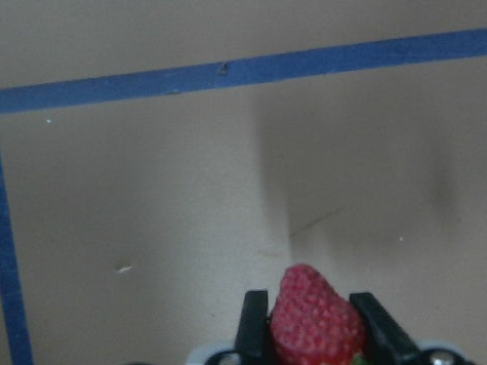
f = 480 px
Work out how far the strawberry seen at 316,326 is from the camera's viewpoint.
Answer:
approx. 13.0 centimetres
